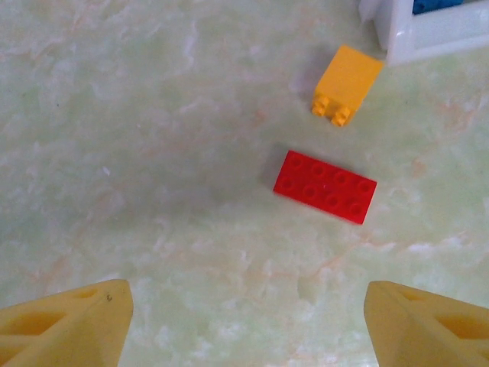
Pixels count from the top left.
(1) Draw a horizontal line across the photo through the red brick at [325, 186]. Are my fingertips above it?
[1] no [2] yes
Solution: 1
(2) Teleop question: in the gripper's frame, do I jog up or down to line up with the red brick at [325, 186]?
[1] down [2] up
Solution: 1
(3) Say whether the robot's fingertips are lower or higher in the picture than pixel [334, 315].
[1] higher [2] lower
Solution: 1
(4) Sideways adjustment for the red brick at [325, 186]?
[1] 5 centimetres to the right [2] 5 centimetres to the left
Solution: 1
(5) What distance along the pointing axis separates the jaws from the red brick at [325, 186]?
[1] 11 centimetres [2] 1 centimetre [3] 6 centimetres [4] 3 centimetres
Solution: 1
